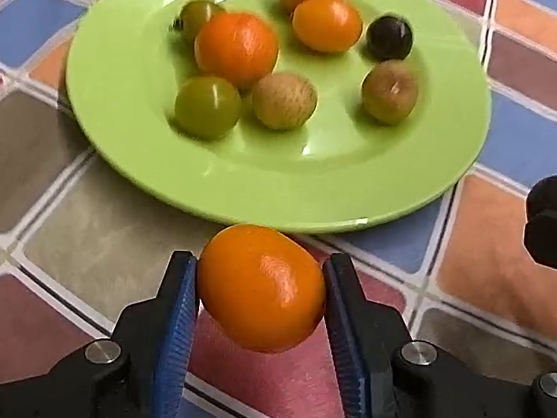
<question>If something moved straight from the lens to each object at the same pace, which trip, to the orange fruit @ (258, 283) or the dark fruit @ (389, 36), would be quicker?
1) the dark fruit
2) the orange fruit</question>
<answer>2) the orange fruit</answer>
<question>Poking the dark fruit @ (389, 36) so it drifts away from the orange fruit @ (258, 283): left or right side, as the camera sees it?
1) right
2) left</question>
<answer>2) left</answer>
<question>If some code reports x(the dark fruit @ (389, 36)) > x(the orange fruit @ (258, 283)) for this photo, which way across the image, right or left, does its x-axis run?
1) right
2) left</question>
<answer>1) right</answer>
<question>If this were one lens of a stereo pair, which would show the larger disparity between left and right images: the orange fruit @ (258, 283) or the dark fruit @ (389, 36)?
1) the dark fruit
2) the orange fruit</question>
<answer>2) the orange fruit</answer>
